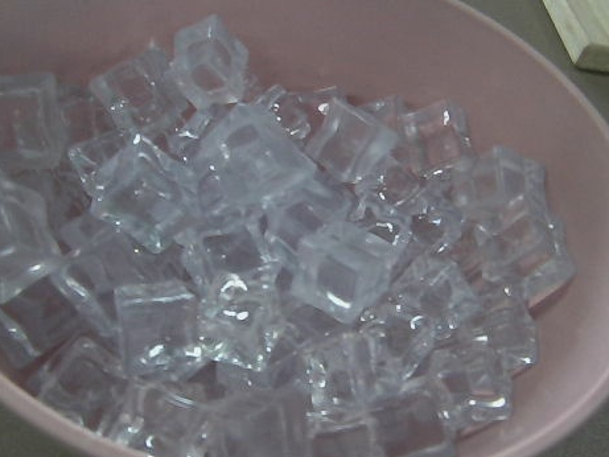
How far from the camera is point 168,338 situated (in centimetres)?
15.9

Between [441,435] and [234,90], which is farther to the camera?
[234,90]

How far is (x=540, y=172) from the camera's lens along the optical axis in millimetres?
209

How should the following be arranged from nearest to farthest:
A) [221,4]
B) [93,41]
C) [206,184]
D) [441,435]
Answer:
[441,435]
[206,184]
[93,41]
[221,4]

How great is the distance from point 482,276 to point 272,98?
105 mm

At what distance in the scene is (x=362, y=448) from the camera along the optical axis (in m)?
0.152

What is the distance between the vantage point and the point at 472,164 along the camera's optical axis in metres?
0.220

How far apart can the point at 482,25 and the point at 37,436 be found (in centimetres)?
20.6

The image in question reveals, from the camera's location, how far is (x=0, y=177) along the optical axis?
0.152 metres

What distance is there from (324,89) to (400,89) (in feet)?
0.100

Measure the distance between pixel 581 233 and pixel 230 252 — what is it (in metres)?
0.108

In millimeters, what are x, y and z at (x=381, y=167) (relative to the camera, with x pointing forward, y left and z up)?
(226, -28, 22)

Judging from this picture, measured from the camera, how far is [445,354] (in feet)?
0.590

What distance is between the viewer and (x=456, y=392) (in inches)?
6.79

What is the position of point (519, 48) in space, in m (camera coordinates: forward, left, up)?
(0.214, -0.074, 0.062)

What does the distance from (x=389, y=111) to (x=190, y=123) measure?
0.077 meters

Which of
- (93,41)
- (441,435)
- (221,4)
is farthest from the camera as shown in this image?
(221,4)

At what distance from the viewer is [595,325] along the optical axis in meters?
0.167

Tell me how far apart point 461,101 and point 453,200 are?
0.135 feet

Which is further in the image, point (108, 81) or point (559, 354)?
point (108, 81)

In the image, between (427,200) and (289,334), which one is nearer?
(289,334)

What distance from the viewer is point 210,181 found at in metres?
0.194

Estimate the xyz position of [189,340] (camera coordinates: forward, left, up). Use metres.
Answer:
(0.161, 0.030, -0.029)
